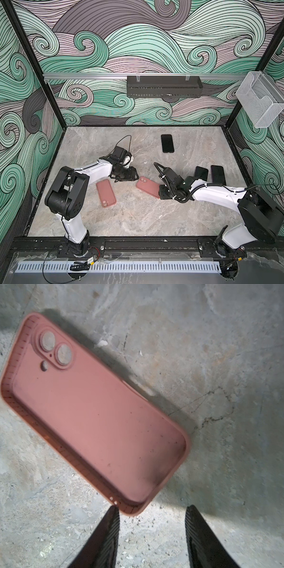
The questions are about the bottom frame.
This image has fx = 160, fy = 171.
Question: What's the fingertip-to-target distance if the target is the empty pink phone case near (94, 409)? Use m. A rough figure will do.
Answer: 0.08 meters

